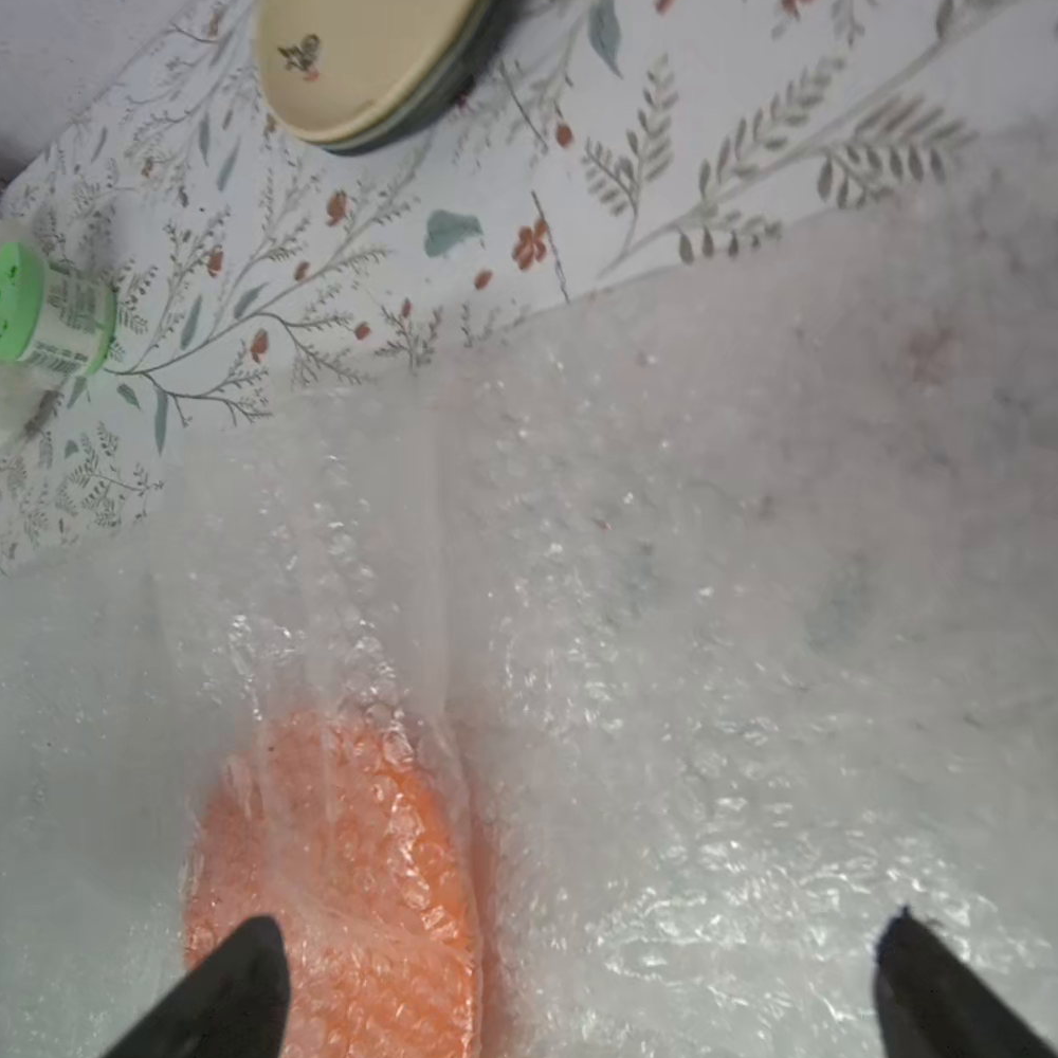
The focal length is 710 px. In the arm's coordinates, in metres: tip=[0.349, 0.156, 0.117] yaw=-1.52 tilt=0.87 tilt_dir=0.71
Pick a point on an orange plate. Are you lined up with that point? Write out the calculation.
Orange plate: pixel (326, 847)
Where the gripper would land, going straight down: (824, 847)
Offset right in the picture ≈ -0.179 m
Offset up in the picture ≈ -0.018 m
Picture right, in the arm's axes = (cos(yaw), sin(yaw)) = (cos(-1.52), sin(-1.52)) = (0.051, -0.999)
Picture up, in the arm's axes = (-sin(yaw), cos(yaw)) = (0.999, 0.051)
Move = offset right * picture right + offset up * picture up = -0.179 * (0.051, -0.999) + (-0.018) * (0.999, 0.051) = (-0.027, 0.178) m
Goal = tip + move = (0.349, 0.156) + (-0.027, 0.178) = (0.322, 0.334) m
Distance to move = sqrt((-0.027)^2 + 0.178^2) = 0.180 m
Lined up (within 0.02 m)? 0.180 >= 0.02, so no
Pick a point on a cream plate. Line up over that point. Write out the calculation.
Cream plate: pixel (368, 5)
Where the gripper would land, going straight down: (824, 847)
Offset right in the picture ≈ -0.169 m
Offset up in the picture ≈ 0.305 m
Picture right, in the arm's axes = (cos(yaw), sin(yaw)) = (cos(-1.52), sin(-1.52)) = (0.051, -0.999)
Picture up, in the arm's axes = (-sin(yaw), cos(yaw)) = (0.999, 0.051)
Move = offset right * picture right + offset up * picture up = -0.169 * (0.051, -0.999) + 0.305 * (0.999, 0.051) = (0.296, 0.184) m
Goal = tip + move = (0.349, 0.156) + (0.296, 0.184) = (0.645, 0.340) m
Distance to move = sqrt(0.296^2 + 0.184^2) = 0.349 m
Lined up before moving (within 0.02 m)? 0.349 >= 0.02, so no
